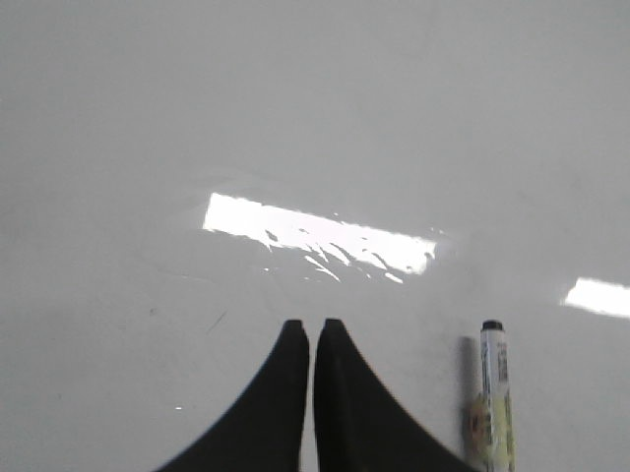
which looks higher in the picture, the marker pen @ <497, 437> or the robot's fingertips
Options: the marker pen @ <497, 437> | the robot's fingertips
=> the robot's fingertips
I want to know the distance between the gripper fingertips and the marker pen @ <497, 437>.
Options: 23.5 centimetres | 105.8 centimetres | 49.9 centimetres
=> 23.5 centimetres
